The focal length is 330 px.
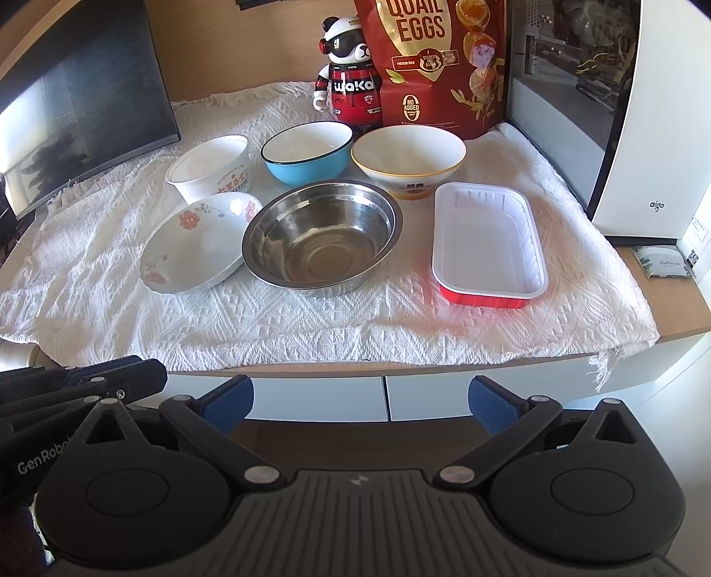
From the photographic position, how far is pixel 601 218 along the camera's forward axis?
1.024 ft

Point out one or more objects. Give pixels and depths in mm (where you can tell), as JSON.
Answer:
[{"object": "blue bowl", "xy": [307, 153]}, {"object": "steel bowl", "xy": [320, 238], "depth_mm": 403}, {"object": "floral bowl", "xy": [196, 244], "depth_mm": 432}, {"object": "dark monitor", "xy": [89, 89]}, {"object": "gold-rimmed bowl", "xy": [409, 158], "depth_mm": 448}, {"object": "wooden desk", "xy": [680, 311]}]

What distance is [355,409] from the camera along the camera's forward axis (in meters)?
0.341

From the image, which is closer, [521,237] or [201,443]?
[201,443]

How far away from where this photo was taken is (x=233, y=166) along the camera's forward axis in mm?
434

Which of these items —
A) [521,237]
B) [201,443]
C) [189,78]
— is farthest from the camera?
[189,78]

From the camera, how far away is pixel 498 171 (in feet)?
1.459

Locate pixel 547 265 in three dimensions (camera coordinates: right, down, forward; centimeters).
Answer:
(21.4, -3.8, 33.4)

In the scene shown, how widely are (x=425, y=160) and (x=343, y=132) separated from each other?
0.440 ft

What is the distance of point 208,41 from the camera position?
483 millimetres

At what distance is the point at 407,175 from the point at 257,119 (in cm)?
39.3

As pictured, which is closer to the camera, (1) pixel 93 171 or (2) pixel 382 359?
(2) pixel 382 359

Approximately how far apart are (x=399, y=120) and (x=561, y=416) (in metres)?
0.542

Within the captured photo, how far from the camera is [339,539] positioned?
40 millimetres

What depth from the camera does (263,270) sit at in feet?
1.038

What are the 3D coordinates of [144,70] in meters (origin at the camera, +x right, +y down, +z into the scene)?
(-0.399, -0.424, 0.405)

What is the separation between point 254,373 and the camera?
302mm

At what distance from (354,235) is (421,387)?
19.4 centimetres
